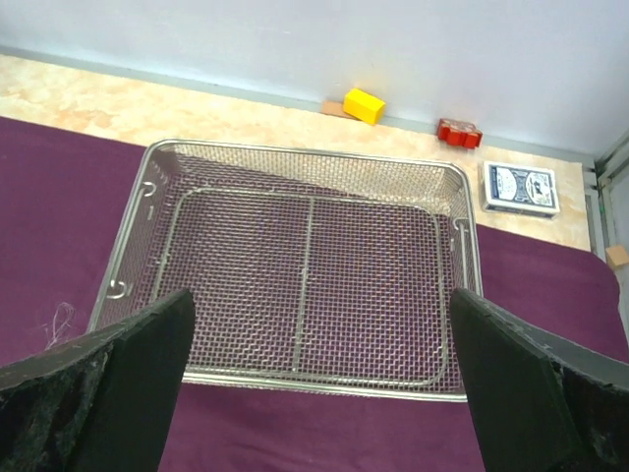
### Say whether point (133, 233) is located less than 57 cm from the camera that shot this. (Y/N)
Y

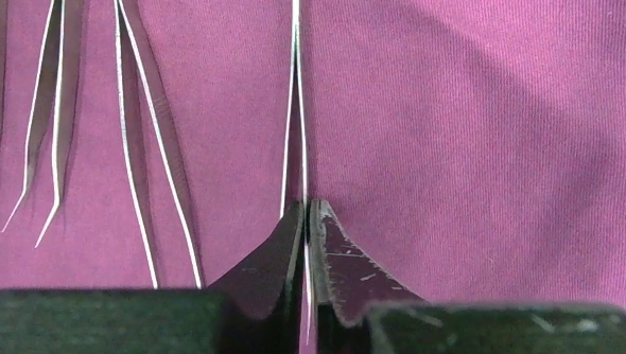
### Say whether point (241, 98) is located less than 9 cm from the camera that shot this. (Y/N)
N

